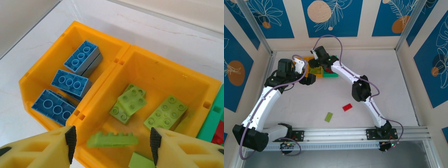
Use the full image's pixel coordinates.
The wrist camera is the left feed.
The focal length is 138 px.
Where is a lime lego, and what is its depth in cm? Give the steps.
Location: (112, 139)
Endpoints: (88, 140), (137, 138)
Size in the image = √((137 - 88)² + (140 - 138)²) = 49 px
Physical size ≈ 7.1 cm
Distance from the camera = focal length × physical size / size in the image = 138 × 7.1 / 49 = 20.0 cm
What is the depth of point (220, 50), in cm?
25.1
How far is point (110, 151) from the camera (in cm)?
21.7
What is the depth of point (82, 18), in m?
0.359
